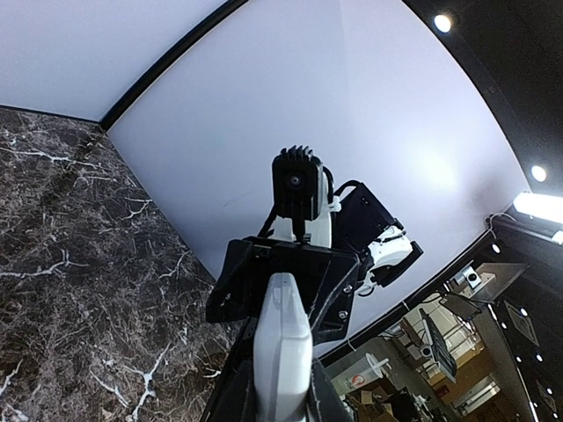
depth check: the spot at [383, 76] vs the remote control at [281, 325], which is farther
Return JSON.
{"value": "spot at [383, 76]"}
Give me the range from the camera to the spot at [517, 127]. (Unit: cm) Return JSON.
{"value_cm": 182.8}
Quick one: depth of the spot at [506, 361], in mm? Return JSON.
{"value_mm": 3792}
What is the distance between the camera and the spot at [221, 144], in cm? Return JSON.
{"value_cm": 82.0}
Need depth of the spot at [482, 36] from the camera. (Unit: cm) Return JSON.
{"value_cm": 163.8}
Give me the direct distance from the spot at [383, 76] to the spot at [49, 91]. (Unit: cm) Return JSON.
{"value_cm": 86.3}
